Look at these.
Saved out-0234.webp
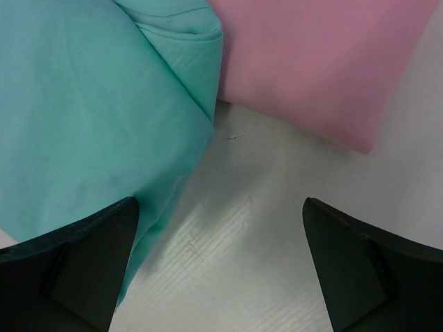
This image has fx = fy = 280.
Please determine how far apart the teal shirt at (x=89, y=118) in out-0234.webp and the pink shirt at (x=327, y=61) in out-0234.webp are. approx 5.9 in
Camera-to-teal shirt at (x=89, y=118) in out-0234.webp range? It's about 6.5 in away.
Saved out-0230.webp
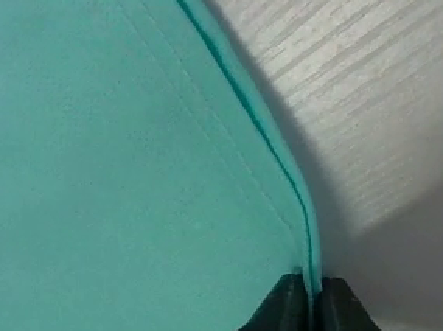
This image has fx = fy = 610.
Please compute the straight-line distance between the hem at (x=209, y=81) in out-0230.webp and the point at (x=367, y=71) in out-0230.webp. Around 1.4 in.
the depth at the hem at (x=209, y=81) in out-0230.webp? 5.6 in from the camera.
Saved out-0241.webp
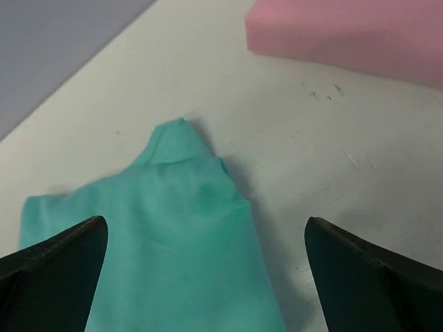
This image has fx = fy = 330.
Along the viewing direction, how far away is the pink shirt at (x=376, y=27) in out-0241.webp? Estimated at 7.7 in.
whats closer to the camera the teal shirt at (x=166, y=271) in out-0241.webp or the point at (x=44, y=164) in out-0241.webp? The teal shirt at (x=166, y=271) in out-0241.webp is nearer the lens.
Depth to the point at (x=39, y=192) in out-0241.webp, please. 13.5 in, roughly.
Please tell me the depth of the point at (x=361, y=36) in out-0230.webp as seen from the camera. 5.0 in.
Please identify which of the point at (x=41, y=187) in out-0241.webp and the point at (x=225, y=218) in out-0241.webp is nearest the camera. The point at (x=225, y=218) in out-0241.webp is closest.
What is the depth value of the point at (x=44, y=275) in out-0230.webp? It's 6.9 in away.
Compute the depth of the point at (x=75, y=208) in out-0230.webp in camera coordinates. Around 6.5 in.
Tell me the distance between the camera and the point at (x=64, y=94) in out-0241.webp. The point at (x=64, y=94) in out-0241.webp sits about 13.7 in away.
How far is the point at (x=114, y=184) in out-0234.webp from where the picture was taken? About 6.3 in from the camera.
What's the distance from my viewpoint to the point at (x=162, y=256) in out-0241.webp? The point at (x=162, y=256) in out-0241.webp sits about 9.4 in away.
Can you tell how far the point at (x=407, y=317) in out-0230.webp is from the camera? Estimated at 5.4 in.
